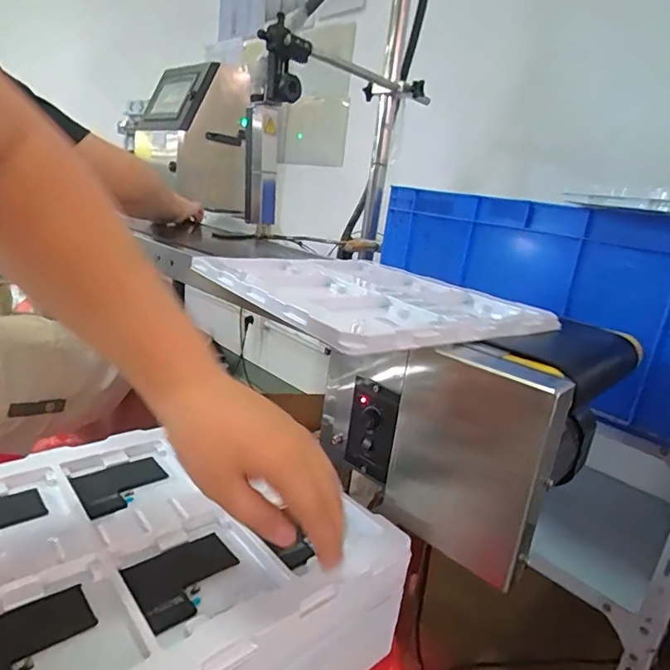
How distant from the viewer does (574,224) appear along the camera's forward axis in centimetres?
65.0

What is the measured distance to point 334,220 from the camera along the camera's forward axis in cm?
202.6

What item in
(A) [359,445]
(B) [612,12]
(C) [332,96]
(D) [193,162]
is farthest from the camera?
(D) [193,162]

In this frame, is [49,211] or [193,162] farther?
[193,162]

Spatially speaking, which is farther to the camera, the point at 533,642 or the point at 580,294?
the point at 533,642

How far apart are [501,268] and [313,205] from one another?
4.532 ft

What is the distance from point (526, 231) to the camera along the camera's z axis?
71.9cm

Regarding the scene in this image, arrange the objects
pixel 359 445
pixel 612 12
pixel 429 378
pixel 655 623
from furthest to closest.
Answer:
pixel 655 623 → pixel 612 12 → pixel 359 445 → pixel 429 378

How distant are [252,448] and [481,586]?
3.382ft

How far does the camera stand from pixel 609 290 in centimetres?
68.6

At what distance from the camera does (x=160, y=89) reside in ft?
6.201

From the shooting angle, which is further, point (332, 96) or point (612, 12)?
point (332, 96)

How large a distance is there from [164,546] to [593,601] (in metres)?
0.694

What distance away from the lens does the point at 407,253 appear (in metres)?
0.955

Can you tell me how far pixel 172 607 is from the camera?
31.5cm

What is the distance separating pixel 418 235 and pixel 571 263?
0.297 m

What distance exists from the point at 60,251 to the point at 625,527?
3.604 ft

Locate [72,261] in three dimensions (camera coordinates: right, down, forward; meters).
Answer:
(-0.151, -0.042, 0.274)

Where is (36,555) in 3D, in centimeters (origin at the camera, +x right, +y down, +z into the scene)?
(-21.2, 15.6, 33.7)

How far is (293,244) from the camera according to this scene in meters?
1.013

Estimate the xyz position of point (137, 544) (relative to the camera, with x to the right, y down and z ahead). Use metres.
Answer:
(-0.149, 0.158, 0.359)

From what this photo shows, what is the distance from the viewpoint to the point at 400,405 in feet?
1.479

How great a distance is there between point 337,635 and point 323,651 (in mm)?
15
